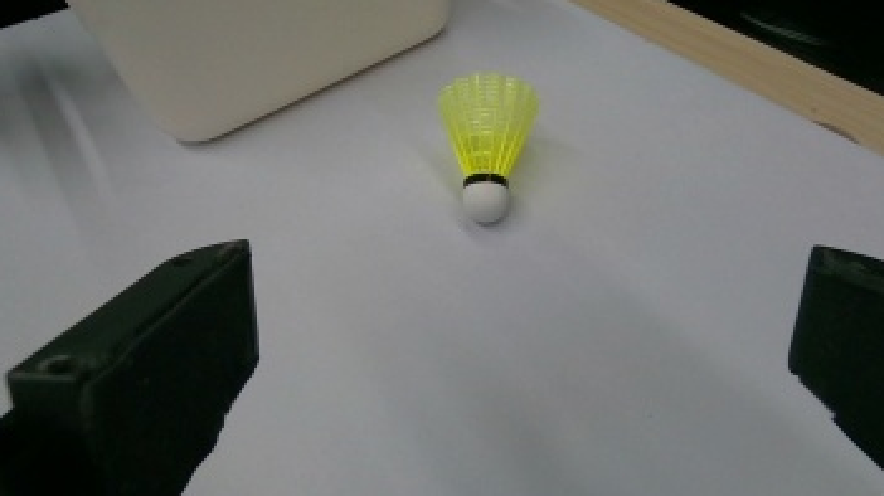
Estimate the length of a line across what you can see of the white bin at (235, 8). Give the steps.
Physical size ~ 24.1 cm
Edge pixels: (86, 27), (442, 27)
Size in the image = 442 - 86 = 356 px
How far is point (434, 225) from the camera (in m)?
0.322
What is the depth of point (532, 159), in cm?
35.6
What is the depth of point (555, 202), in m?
0.331
